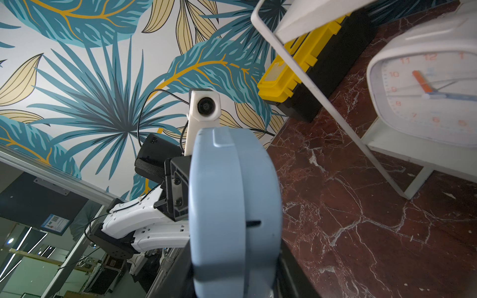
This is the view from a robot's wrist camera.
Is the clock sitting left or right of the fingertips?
right
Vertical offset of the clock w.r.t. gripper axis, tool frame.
up 3.1 inches
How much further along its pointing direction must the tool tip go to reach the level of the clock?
approx. 3.4 inches
